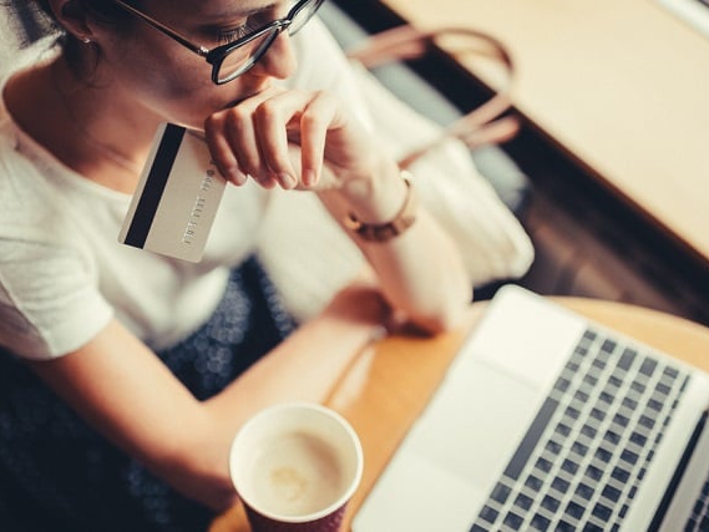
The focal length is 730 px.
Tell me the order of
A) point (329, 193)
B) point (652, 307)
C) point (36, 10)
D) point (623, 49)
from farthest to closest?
point (652, 307) → point (623, 49) → point (329, 193) → point (36, 10)

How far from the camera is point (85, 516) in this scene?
1106 mm

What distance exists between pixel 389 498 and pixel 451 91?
2.95ft

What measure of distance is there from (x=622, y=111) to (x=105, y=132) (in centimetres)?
77

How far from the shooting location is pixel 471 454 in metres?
0.86

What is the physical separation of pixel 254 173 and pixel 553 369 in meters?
0.45

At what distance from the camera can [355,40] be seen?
139 centimetres

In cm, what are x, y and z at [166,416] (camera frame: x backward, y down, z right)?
(-86, 18, -22)

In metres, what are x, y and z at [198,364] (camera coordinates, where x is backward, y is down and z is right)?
(-1.15, 0.16, -0.25)

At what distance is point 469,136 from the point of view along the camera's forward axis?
127 centimetres

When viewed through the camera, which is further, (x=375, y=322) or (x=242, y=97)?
(x=375, y=322)

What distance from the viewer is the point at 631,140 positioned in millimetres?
1122

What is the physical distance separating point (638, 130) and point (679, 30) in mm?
233

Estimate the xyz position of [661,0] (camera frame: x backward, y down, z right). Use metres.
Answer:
(-1.27, -0.45, 0.52)

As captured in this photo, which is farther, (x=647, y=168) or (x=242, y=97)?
(x=647, y=168)

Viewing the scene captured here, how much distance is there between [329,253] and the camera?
1303 mm

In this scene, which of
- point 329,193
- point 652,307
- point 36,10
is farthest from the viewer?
point 652,307

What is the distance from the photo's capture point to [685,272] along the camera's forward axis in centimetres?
147

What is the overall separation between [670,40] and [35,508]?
128 centimetres

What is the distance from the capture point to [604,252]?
1.59m

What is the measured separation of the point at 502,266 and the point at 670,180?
0.96 ft

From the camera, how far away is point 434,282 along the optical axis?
975 mm
